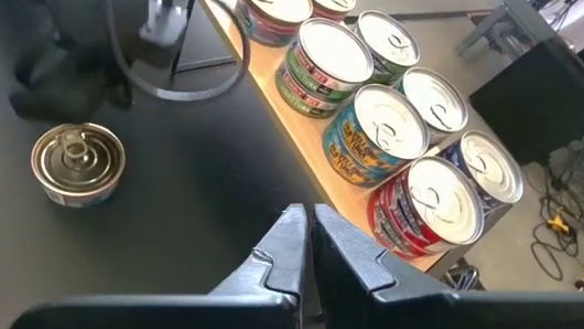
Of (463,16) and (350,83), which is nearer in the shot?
(350,83)

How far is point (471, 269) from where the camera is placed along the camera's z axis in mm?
535

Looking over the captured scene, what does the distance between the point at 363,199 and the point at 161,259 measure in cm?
22.8

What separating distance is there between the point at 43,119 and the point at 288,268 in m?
0.29

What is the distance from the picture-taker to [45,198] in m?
0.37

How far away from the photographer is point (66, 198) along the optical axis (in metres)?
0.36

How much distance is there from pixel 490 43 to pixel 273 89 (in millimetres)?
3384

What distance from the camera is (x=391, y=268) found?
6.7 cm

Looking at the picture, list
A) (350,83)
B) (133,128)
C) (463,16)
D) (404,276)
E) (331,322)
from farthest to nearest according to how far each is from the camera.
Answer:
(463,16) > (133,128) > (350,83) > (331,322) > (404,276)

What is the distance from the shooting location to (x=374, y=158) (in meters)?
0.33

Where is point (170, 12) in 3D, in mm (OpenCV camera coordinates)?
(-106, -132, 306)

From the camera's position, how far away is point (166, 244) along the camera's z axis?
1.317 ft

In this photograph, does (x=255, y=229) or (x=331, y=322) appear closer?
(x=331, y=322)

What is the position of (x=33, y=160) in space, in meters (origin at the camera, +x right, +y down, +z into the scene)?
(-0.261, -0.004, 0.352)

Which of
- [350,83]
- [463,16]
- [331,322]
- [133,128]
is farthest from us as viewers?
[463,16]

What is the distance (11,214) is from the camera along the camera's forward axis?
1.144 feet

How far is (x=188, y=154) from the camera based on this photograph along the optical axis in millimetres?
471

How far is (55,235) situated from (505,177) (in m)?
0.47

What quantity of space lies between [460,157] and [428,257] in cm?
10.9

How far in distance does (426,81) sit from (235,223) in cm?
28.3

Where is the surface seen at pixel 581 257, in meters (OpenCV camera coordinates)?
(1.793, 0.577, 2.248)

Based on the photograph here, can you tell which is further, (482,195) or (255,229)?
(255,229)

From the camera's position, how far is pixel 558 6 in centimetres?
259.1
